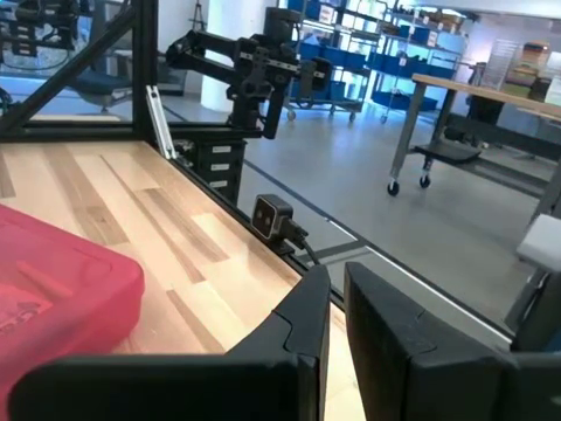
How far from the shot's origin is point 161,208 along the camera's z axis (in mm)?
527

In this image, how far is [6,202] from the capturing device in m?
0.47

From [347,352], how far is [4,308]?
264mm

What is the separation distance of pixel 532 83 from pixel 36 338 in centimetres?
237.4

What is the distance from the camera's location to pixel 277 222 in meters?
0.48

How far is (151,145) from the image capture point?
2.486 ft

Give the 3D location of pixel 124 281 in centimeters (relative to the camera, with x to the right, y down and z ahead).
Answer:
(-11.9, 5.4, 29.5)

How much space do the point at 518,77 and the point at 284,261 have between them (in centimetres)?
212.0

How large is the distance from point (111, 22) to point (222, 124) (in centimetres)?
32.1

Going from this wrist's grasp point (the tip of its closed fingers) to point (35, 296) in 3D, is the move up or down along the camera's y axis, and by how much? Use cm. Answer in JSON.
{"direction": "down", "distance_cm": 4.1}

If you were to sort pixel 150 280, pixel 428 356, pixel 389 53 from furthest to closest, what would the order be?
pixel 389 53 → pixel 150 280 → pixel 428 356

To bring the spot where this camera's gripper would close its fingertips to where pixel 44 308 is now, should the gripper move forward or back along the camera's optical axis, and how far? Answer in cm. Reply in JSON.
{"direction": "forward", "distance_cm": 16.0}

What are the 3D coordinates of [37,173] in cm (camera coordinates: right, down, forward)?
(-34.8, -5.3, 56.0)

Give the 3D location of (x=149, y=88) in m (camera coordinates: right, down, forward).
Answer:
(-0.248, -0.232, 0.732)

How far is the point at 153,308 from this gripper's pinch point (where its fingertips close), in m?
0.28

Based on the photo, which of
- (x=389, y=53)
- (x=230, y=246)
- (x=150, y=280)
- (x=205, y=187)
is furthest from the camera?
(x=389, y=53)

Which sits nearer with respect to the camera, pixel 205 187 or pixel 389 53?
pixel 205 187

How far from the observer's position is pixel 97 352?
290mm

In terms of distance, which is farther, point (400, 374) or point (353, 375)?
point (353, 375)

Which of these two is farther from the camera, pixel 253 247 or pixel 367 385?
pixel 253 247

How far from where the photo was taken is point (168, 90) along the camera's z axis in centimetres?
473.8

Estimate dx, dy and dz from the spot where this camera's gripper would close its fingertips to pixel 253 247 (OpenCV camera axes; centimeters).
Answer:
(-5.0, 2.6, 36.9)

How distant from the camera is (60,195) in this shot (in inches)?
20.10

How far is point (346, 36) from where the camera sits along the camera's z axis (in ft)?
14.35

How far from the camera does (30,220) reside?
34.3cm

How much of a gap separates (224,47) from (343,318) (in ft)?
1.81

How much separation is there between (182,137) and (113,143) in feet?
0.54
